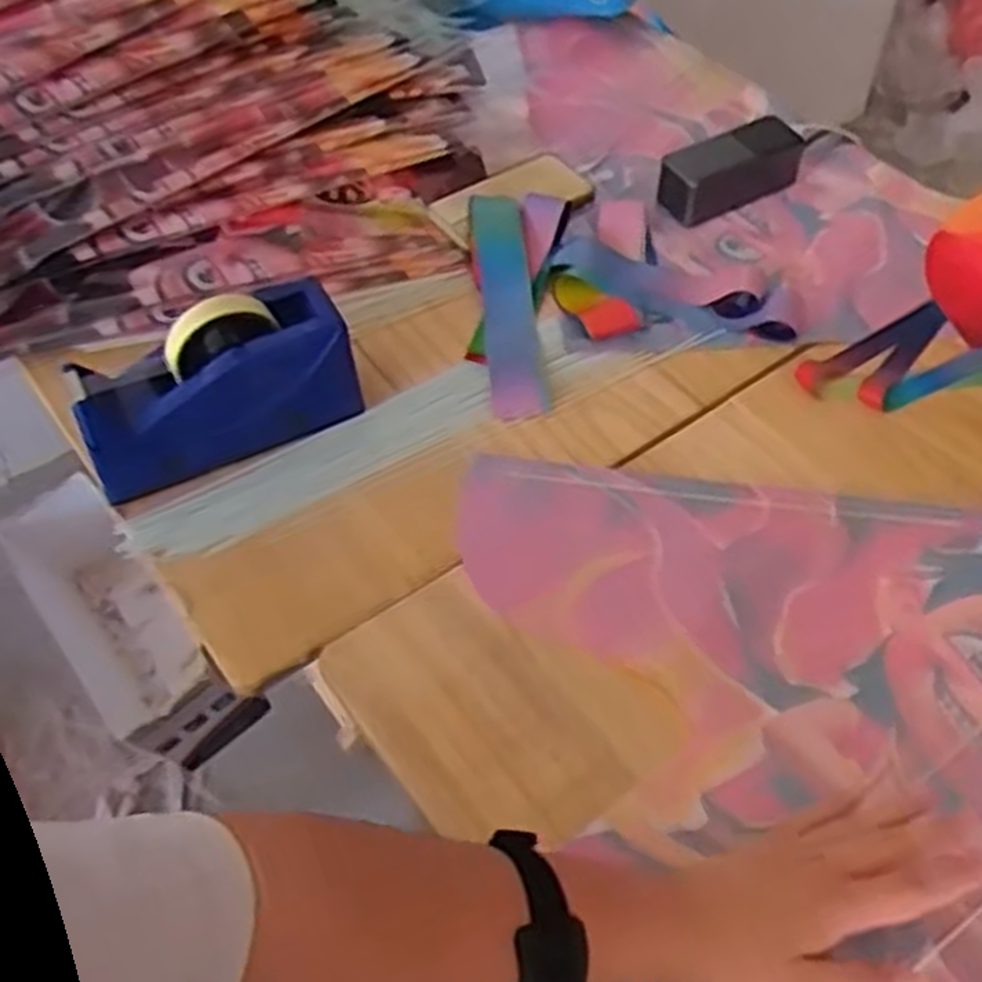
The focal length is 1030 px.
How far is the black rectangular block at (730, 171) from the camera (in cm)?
98.3
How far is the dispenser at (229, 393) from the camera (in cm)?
76.9
